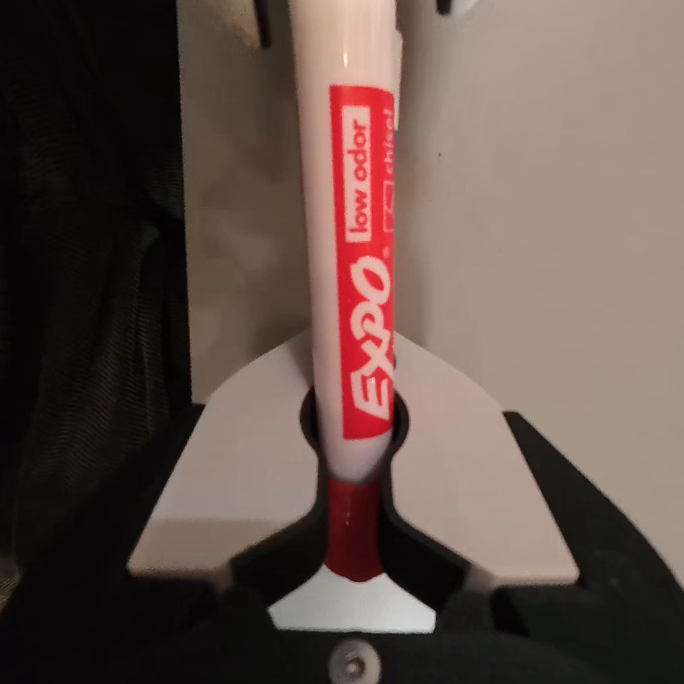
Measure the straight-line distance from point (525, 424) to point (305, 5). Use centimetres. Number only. 8.5
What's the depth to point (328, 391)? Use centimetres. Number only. 9.1
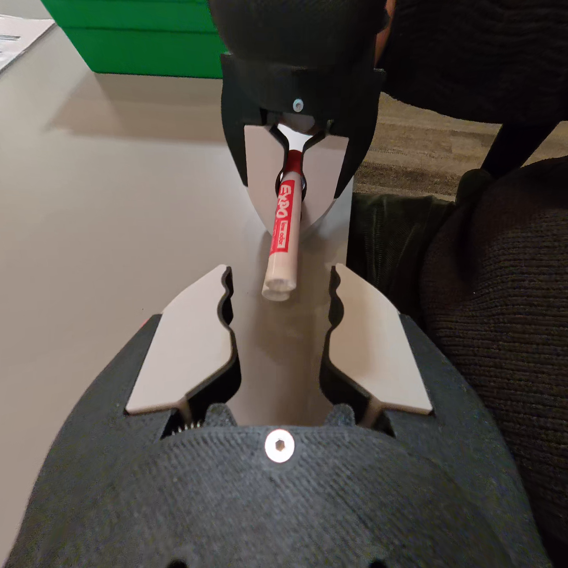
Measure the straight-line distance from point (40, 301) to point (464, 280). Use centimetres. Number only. 37.1
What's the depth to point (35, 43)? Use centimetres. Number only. 38.7
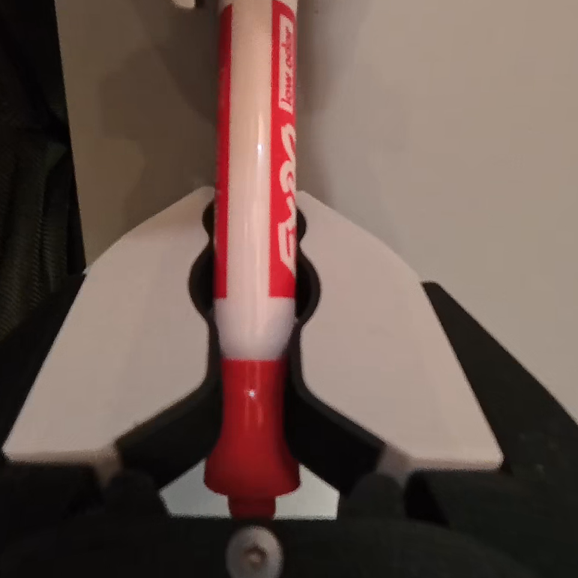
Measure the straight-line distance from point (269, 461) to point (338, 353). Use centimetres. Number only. 2.5
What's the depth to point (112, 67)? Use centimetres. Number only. 14.5
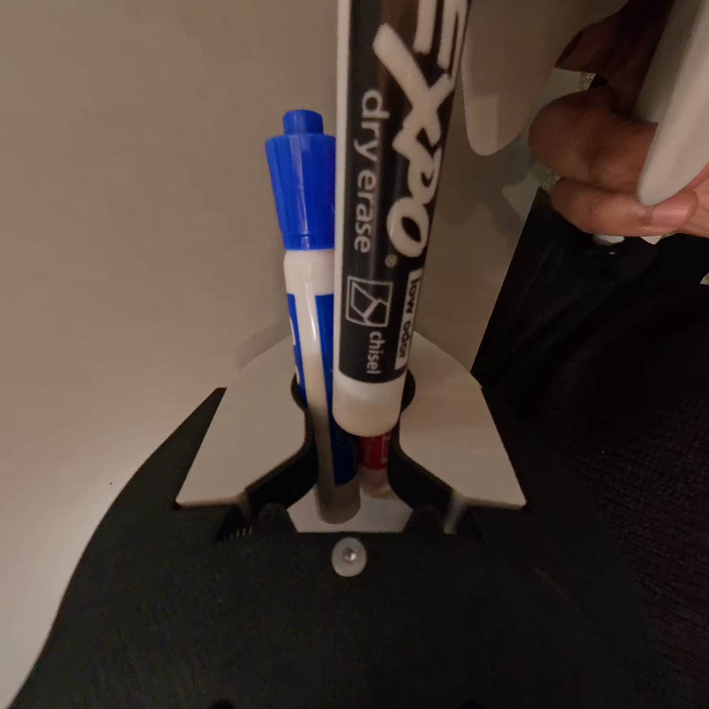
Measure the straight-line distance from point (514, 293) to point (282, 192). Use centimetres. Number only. 22.9
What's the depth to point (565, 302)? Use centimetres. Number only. 24.7
